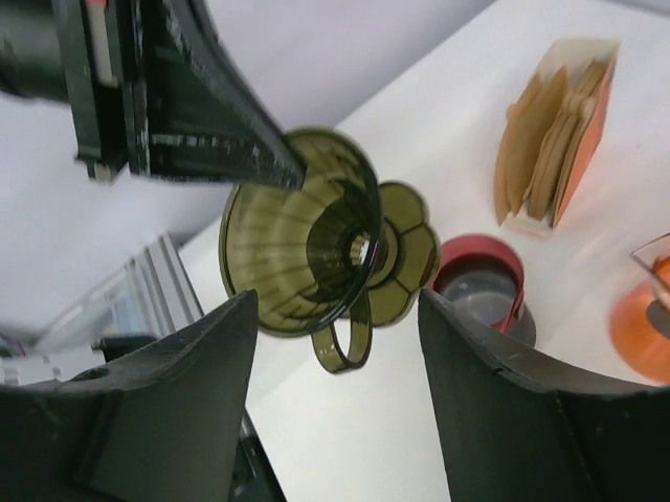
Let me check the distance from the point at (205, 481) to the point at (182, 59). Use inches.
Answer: 6.5 in.
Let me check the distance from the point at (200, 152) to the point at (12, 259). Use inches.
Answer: 21.5 in.
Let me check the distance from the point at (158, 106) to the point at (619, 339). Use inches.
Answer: 15.3 in.
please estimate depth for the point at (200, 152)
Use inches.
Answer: 8.2 in.
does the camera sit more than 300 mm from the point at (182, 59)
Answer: Nope.
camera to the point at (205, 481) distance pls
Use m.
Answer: 0.095 m.
